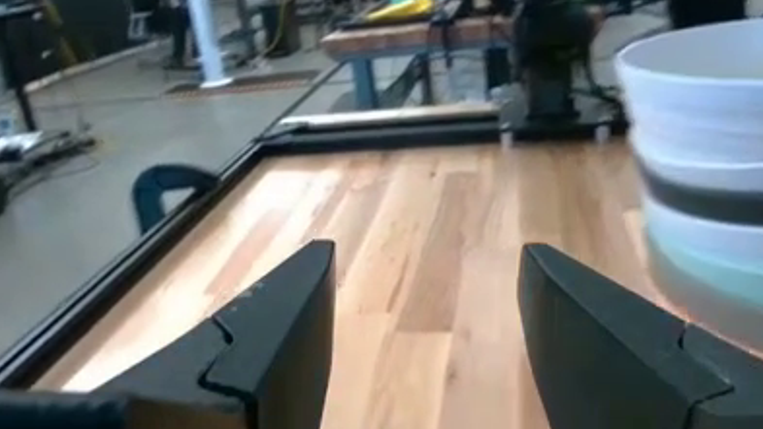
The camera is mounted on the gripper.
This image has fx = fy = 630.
**Question:** In the left-right direction, how far is the white bowl at (762, 90) from the fingers? No need to be exact. Tell me briefly.
**Answer:** Should be 119 mm to the right.

**Question:** How far is it, along the gripper's heading, from the fingertips to the white bowl at (762, 90)? No need to be exact. Tell me briefly.
**Answer:** Roughly 112 mm ahead of the tips.

